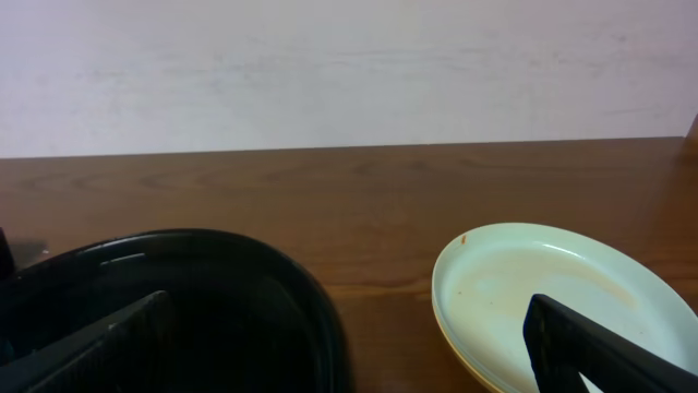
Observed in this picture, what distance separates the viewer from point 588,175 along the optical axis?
1.610ft

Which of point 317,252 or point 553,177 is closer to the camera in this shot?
point 317,252

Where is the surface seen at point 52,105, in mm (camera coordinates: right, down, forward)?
(-489, -150, 585)

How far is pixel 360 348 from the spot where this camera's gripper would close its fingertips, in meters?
0.200

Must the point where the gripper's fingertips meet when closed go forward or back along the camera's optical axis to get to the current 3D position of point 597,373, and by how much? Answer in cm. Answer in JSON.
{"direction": "back", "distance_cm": 2.6}

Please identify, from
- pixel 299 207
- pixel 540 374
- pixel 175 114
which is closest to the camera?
pixel 540 374

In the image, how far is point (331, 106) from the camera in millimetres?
574

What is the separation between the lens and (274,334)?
0.937 feet

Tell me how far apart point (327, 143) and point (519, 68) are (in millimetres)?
325

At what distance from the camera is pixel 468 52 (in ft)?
1.745

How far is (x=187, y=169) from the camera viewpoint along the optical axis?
1.860 feet

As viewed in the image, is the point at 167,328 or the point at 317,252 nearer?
the point at 167,328

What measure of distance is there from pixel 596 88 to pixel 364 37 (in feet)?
1.245

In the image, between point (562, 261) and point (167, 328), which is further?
point (562, 261)

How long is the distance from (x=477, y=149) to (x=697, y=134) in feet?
1.189

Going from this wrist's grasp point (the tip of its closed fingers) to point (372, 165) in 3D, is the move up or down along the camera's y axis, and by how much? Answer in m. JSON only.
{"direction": "up", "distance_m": 0.081}

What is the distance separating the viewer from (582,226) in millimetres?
392

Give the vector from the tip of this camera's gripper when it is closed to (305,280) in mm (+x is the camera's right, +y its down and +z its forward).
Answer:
(-35, 39, 214)

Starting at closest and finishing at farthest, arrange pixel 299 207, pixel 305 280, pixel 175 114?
pixel 305 280 → pixel 299 207 → pixel 175 114

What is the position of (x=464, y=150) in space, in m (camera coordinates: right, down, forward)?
(0.194, -0.074, 0.581)

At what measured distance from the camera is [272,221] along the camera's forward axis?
1.414ft

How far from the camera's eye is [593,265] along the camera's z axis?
1.047 ft

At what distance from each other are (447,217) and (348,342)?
205mm

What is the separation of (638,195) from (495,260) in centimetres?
25.7

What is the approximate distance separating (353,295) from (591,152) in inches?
18.67

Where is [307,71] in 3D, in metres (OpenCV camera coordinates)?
(-0.060, -0.191, 0.547)

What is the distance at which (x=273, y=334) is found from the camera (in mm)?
286
